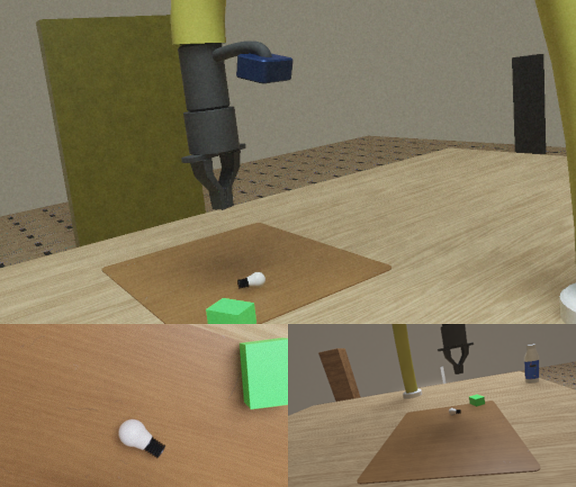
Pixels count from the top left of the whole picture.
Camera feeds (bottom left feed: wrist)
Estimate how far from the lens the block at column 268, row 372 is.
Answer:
Around 22.3 centimetres.
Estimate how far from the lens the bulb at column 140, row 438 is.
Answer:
Around 24.6 centimetres.
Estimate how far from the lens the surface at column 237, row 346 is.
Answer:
Around 24.4 centimetres.
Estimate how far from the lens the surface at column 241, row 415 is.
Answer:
Around 25.3 centimetres.
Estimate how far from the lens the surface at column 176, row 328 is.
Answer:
Around 24.5 centimetres.
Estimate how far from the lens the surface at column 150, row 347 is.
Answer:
Around 24.9 centimetres.
